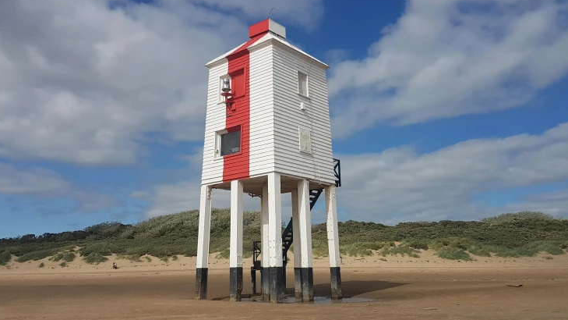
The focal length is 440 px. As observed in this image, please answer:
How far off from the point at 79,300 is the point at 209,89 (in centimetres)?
1084

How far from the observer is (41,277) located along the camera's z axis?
33658 mm

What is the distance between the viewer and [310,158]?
18956 millimetres

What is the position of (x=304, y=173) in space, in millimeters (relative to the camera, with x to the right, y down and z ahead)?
(848, 572, 18452)

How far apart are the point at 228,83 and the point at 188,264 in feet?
81.3

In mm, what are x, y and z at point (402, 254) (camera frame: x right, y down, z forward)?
(9885, 7907, 36595)

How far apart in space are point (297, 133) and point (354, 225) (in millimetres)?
37569

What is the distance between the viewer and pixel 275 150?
17.2 m

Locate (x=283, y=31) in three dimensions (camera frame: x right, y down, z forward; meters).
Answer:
(-0.05, -6.28, 21.55)

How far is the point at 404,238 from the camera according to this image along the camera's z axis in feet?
140

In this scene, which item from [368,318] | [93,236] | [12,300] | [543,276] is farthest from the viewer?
[93,236]

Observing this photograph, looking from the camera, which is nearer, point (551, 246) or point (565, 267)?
point (565, 267)

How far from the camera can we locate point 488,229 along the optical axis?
155 ft

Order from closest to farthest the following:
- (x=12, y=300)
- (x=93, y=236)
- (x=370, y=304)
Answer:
(x=370, y=304) < (x=12, y=300) < (x=93, y=236)

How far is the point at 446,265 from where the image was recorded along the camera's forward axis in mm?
33238

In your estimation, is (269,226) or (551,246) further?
(551,246)

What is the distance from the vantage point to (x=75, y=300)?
18.3 m

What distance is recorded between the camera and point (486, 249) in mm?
36694

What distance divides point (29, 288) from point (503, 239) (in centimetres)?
3899

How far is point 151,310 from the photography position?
1381 centimetres

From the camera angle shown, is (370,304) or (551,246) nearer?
(370,304)

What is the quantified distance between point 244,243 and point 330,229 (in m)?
26.9

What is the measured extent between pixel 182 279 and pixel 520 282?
67.9 feet
